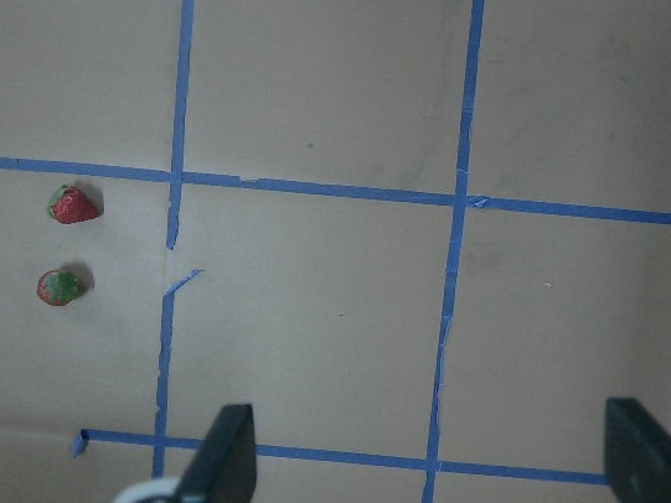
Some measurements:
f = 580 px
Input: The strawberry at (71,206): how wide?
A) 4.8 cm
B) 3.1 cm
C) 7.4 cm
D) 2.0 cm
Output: B
